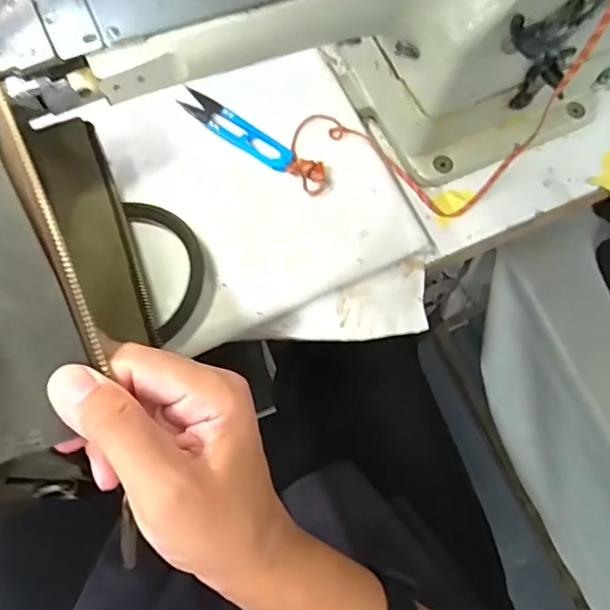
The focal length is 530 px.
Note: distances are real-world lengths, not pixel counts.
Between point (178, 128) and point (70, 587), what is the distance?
35.5cm

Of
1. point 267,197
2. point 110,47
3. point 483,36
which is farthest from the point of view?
point 267,197

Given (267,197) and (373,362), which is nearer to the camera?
(267,197)

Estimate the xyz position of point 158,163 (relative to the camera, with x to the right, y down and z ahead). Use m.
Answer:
(-0.105, -0.102, 0.380)

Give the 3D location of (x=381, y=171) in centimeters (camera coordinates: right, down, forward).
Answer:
(5.4, -9.5, 37.6)

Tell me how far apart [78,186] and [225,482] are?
0.763 ft

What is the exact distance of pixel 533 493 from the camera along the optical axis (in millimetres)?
784

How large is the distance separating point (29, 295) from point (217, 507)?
118 millimetres

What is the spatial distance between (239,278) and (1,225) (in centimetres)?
16.0

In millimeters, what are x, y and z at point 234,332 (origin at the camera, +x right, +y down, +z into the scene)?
(-47, 18, 354)

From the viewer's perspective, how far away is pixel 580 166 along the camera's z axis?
414mm

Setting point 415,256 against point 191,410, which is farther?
point 415,256

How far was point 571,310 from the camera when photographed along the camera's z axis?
1.906 ft

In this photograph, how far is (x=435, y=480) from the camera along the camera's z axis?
43.2 centimetres

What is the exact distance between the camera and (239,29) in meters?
0.263

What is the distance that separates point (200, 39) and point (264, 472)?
0.211m

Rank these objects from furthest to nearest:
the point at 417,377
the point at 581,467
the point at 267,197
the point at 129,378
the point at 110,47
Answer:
the point at 581,467 > the point at 417,377 > the point at 267,197 > the point at 110,47 > the point at 129,378

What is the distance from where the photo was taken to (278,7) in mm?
262

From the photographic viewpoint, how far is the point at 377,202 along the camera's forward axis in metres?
0.367

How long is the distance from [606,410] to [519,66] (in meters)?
0.396

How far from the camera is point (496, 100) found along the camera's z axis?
0.371 metres

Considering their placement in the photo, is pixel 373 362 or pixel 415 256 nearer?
pixel 415 256

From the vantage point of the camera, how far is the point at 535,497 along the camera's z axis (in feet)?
2.573
